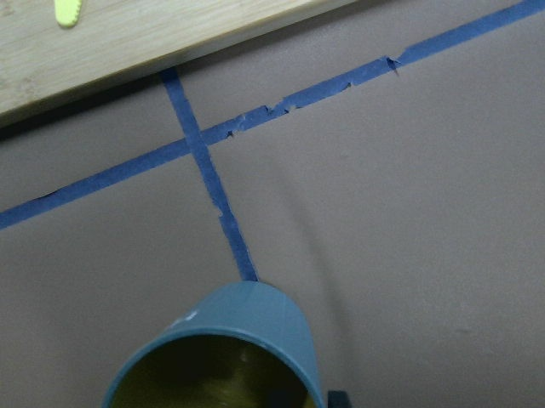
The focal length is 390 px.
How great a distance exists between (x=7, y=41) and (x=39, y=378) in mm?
199

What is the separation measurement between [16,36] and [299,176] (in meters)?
0.181

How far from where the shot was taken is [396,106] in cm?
23.5

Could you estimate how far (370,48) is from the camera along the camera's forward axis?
0.774ft

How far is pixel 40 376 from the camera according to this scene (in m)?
0.235

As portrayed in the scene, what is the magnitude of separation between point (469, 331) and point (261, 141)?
0.168 meters

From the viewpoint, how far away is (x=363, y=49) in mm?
236

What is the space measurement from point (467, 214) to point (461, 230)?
0.41 inches

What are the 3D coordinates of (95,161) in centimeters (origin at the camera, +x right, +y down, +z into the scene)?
(-10.7, -2.5, 23.6)

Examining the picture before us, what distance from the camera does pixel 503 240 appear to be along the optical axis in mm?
233

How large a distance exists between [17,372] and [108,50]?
19.8 cm

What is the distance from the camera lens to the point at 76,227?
0.775 ft

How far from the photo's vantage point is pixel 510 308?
0.232 meters

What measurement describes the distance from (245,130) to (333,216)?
0.073 metres

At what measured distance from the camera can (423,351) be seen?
0.764 ft

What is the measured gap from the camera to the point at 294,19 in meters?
0.232

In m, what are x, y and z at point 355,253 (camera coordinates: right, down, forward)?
(0.049, 0.030, 0.234)

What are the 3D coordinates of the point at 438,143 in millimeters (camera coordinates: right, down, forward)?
(98, -36, 234)
